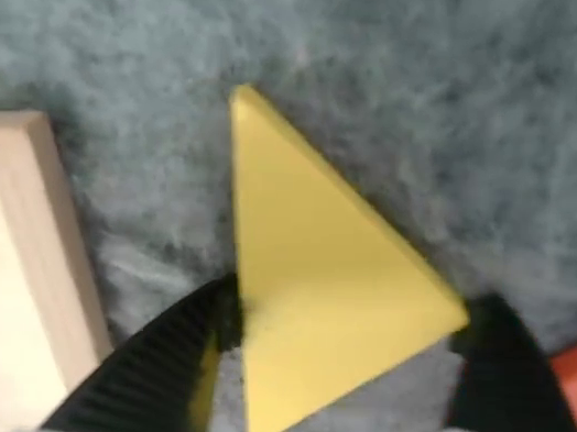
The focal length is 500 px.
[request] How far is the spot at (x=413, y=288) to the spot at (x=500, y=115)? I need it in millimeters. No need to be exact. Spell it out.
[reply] thirty-nine millimetres
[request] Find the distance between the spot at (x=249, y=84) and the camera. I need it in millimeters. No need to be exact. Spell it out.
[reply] ninety-one millimetres
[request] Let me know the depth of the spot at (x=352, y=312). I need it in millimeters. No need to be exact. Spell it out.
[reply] one hundred nine millimetres
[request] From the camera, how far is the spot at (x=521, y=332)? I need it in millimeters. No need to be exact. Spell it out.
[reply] one hundred one millimetres
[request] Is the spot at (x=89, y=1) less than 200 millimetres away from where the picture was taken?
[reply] yes
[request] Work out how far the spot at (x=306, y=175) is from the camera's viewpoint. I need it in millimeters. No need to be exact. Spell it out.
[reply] ninety-four millimetres
